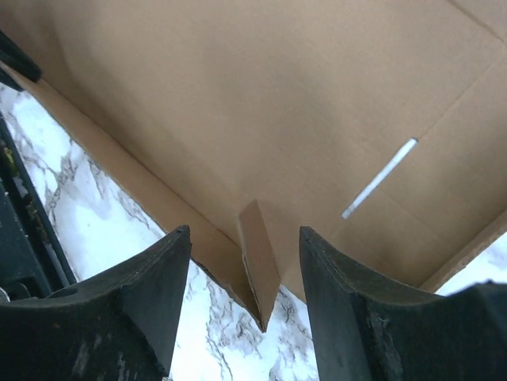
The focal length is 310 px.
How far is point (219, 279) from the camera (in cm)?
15.6
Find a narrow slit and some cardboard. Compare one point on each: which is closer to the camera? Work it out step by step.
Narrow slit: at (407, 147), depth: about 17.3 cm
Cardboard: at (219, 107), depth: about 19.3 cm
Depths: 17.3 < 19.3
Answer: narrow slit
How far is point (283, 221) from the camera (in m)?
0.198
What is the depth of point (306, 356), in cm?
21.4
